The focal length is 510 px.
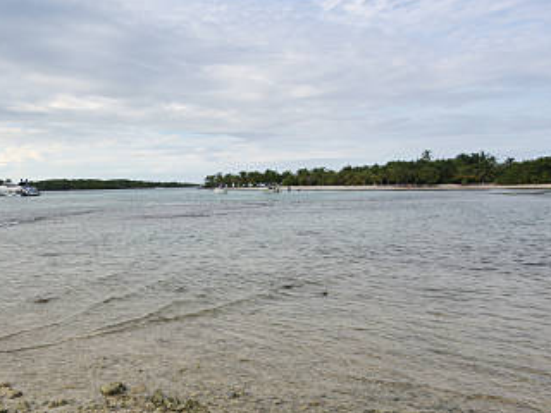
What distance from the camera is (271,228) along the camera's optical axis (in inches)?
1934

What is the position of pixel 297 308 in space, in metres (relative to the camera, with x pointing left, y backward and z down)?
(-0.61, -14.91, 3.07)

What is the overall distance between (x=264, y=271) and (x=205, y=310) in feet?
26.2

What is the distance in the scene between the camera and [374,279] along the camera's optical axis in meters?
20.2

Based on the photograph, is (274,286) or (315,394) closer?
(315,394)

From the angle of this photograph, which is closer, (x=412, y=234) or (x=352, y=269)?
(x=352, y=269)

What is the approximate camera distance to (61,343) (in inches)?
426

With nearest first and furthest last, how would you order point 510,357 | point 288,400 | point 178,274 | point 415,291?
1. point 288,400
2. point 510,357
3. point 415,291
4. point 178,274

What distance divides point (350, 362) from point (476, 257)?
63.0ft

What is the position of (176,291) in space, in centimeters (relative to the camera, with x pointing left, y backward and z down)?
(347, -1726, 301)

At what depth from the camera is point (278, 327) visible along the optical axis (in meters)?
12.7

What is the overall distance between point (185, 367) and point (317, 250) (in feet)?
71.8

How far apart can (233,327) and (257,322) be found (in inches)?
33.0

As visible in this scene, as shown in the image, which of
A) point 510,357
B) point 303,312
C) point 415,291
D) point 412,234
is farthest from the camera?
point 412,234

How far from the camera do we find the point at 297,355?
1042cm

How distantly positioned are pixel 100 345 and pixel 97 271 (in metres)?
11.4

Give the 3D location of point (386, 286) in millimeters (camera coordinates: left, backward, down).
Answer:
(-3944, -18717, 2980)

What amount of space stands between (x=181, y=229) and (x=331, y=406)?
40.7m

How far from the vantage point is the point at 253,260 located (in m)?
25.8

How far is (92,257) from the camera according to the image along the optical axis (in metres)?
26.4

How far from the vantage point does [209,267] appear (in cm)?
2309

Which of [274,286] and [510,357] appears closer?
[510,357]

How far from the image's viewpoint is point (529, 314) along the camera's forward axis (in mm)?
14459
